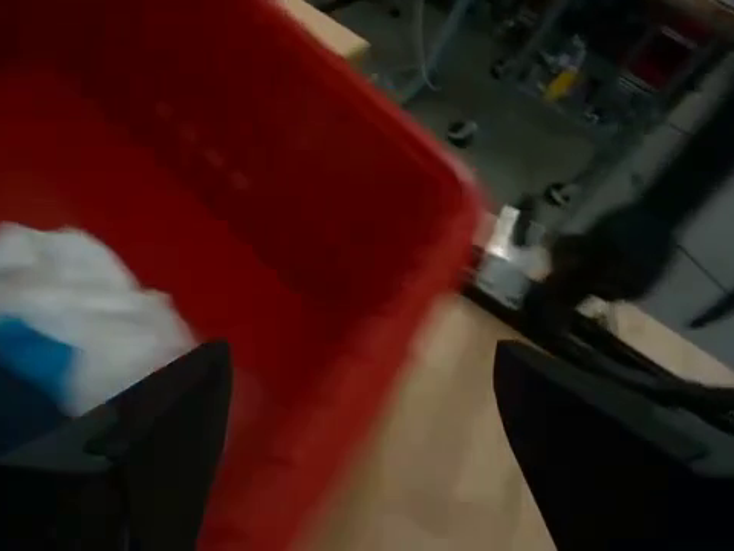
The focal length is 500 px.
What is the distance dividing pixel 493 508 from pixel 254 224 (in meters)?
0.323

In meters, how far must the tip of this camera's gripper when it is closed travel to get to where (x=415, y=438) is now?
0.352

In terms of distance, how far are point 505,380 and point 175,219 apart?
0.403 metres

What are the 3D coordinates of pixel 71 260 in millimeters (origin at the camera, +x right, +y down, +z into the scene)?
(-214, -11, 342)

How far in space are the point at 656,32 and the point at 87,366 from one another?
320.4cm

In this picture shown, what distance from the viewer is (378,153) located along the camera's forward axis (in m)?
0.356

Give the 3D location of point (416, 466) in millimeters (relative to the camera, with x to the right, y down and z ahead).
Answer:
(41, 162, 422)

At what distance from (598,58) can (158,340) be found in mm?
3172

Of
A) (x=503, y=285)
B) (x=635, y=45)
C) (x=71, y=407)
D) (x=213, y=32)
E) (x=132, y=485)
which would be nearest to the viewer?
(x=132, y=485)

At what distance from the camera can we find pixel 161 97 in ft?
1.394

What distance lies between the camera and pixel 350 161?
1.214ft

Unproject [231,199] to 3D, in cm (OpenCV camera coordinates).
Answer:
(-12.5, -7.0, 44.8)

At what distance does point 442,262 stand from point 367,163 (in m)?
0.109

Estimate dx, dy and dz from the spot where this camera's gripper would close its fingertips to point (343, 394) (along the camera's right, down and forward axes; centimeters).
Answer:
(-1.3, 3.2, 10.9)

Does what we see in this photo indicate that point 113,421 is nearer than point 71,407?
Yes

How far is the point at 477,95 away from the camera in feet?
9.755

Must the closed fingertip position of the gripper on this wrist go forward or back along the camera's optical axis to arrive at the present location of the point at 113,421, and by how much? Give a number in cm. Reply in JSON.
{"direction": "back", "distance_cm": 4.4}

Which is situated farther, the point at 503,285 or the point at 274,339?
the point at 503,285

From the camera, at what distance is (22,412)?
230 mm

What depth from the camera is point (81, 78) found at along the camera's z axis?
460 millimetres

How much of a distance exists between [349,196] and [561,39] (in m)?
3.003

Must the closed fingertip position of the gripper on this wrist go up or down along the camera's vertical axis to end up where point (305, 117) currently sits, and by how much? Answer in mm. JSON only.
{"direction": "up", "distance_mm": 139}

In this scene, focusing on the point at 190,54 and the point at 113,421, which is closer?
the point at 113,421

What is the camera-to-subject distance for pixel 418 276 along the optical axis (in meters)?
0.288

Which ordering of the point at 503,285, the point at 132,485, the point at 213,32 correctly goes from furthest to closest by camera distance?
the point at 503,285, the point at 213,32, the point at 132,485

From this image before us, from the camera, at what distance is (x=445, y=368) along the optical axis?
0.502 m

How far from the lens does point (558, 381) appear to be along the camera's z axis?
0.087m
